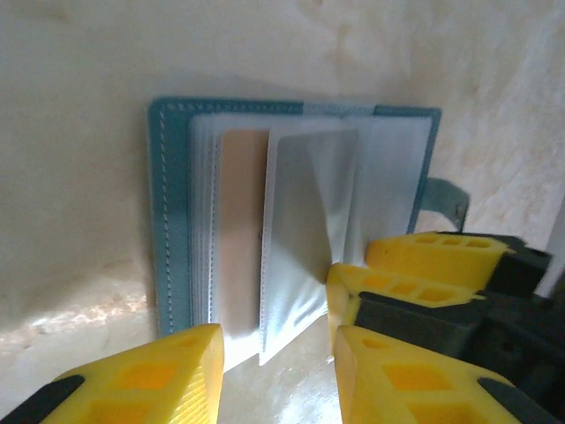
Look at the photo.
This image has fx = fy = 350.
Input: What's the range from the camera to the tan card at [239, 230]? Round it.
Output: ~12 centimeters
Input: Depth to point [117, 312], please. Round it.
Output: ~11 centimeters
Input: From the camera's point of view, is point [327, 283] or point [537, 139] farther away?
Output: Point [537, 139]
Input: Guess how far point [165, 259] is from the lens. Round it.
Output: ~11 centimeters
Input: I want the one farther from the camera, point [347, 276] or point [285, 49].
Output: Point [347, 276]
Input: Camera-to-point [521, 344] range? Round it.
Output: ~9 centimeters
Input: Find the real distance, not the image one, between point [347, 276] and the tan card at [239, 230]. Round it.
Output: ~5 centimeters
